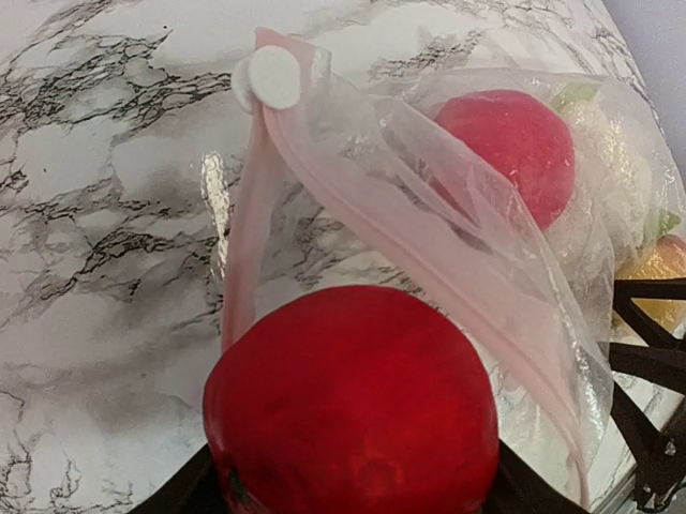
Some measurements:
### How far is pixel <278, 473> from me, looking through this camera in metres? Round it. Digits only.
0.06

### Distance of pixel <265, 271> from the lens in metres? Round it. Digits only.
0.16

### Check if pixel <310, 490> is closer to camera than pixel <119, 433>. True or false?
true

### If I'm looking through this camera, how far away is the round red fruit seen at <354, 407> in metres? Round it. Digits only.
0.06

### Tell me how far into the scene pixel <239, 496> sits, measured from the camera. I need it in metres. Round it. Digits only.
0.06

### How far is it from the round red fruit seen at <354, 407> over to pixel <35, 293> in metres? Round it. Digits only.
0.16

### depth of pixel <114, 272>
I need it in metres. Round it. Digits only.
0.14

